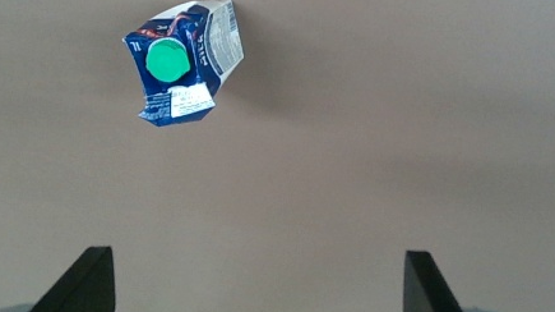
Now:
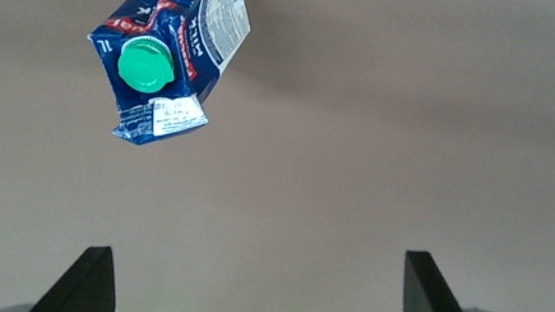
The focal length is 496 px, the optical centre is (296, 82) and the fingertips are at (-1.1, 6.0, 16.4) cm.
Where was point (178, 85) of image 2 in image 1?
[192, 74]
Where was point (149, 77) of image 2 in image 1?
[170, 69]
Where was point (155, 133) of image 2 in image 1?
[172, 115]
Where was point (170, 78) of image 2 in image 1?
[186, 68]
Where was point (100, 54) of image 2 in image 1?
[132, 52]
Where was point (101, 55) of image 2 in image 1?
[133, 53]
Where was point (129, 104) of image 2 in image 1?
[153, 91]
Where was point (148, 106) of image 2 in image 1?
[167, 95]
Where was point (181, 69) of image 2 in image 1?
[195, 63]
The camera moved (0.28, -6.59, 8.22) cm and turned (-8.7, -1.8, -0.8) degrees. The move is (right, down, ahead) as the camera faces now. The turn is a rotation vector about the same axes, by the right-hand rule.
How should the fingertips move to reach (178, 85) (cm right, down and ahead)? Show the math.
Same point in image 1: (192, 74)
Lens distortion: small
Without the rotation = (192, 74) rotated by (8.7, 1.8, 0.8) degrees = (207, -3)
Parallax in y = -3 - 85 = -88 px
Pixels from centre = -3 - 82 = -85 px
Depth = (focal length * move down - pixels from centre * move ahead) / parallax = (496 * (-6.59) - (-85) * 8.22) / (-88) = (-3268.64 - (-698.7)) / (-88) = -2569.94 / (-88) = 29.2 cm
Right of the camera = (x - centre x) * depth / focal length = (178 - 296) * 29.2 / 496 = -6.9 cm
Down from the camera = (y - centre y) * depth / focal length = (85 - 82) * 29.2 / 496 = 0.2 cm
Offset = (right, down, depth) - fingertips = (-6.9, 0.2, 29.2) - (-1.1, 6.0, 16.4) = (-5.8, -5.8, 12.8) cm
If I closed now, would that point be between the fingertips? no
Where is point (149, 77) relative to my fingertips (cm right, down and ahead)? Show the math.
Same point in image 1: (170, 69)
Lens distortion: small
Without the rotation = (170, 69) rotated by (8.7, 1.8, 0.8) degrees = (185, -9)
Parallax in y = -9 - 77 = -86 px
Pixels from centre = -9 - 82 = -91 px
Depth = (focal length * move down - pixels from centre * move ahead) / parallax = (496 * (-6.59) - (-91) * 8.22) / (-86) = (-3268.64 - (-748.02)) / (-86) = -2520.62 / (-86) = 29.3 cm
Right of the camera = (x - centre x) * depth / focal length = (149 - 296) * 29.3 / 496 = -8.7 cm
Down from the camera = (y - centre y) * depth / focal length = (77 - 82) * 29.3 / 496 = -0.3 cm
Offset = (right, down, depth) - fingertips = (-8.7, -0.3, 29.3) - (-1.1, 6.0, 16.4) = (-7.6, -6.3, 12.9) cm
If I closed now, would that point be between the fingertips? no
